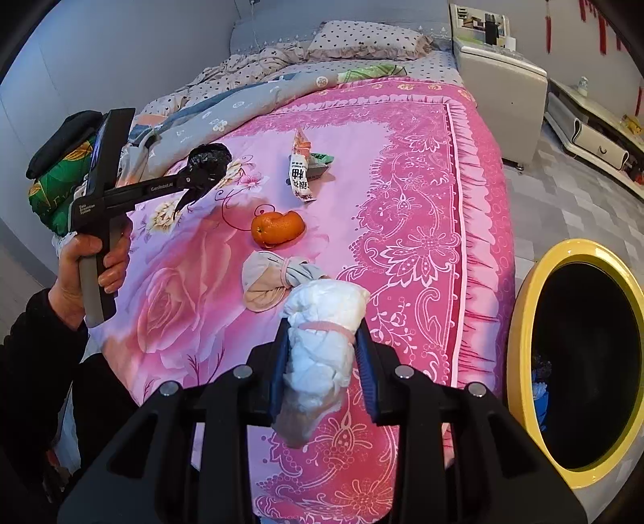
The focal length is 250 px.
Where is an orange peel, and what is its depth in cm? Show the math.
Pixel: (278, 228)
Edge pixels: (251, 234), (302, 219)
Size in the image = sqrt((302 - 251)^2 + (234 - 219)^2) = 53 px
Actual size ≈ 6.5 cm
Depth = focal length * actual size / size in the image = 250 * 6.5 / 53 = 30.7 cm
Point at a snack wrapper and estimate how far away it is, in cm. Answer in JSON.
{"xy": [302, 169], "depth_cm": 32.2}
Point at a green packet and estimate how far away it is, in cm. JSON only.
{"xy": [320, 159], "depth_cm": 36.5}
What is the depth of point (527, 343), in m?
0.142
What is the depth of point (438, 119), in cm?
39.6
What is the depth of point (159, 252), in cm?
35.4
